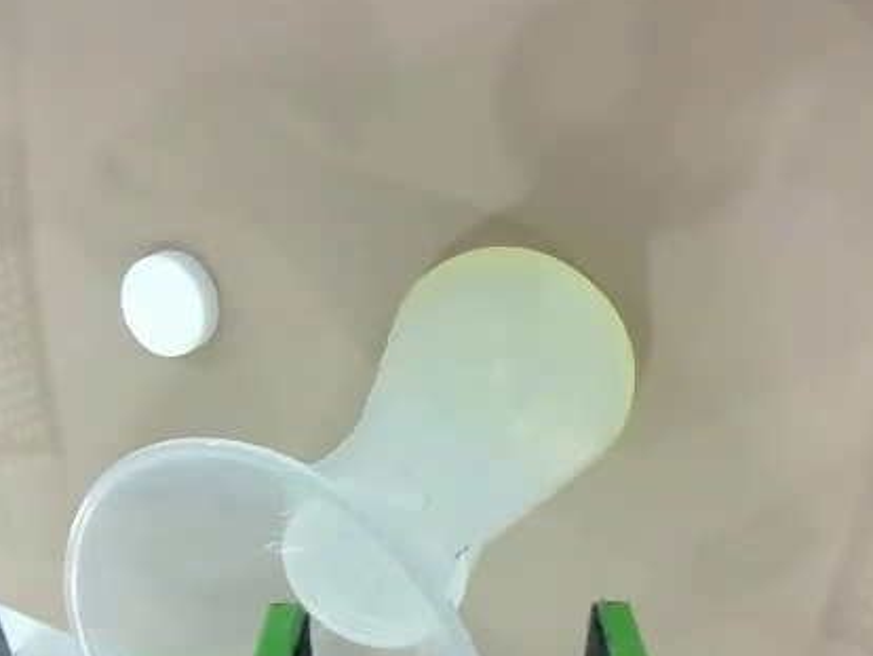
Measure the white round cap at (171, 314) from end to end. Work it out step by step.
Physical span ≈ 5.3 cm
Edges: (162, 251), (177, 356)
Span in the image = √((177 − 162)² + (356 − 251)²) = 106 px
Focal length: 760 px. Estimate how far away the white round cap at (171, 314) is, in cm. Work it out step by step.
Distance from the camera = focal length × physical span ÷ span in the image = 760 × 5.3 ÷ 106 = 38.0 cm
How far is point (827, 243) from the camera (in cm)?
26.4
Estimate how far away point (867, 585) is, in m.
0.311
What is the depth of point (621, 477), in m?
0.333
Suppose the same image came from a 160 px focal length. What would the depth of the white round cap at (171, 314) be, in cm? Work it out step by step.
Distance from the camera = focal length × physical span ÷ span in the image = 160 × 5.3 ÷ 106 = 8.0 cm
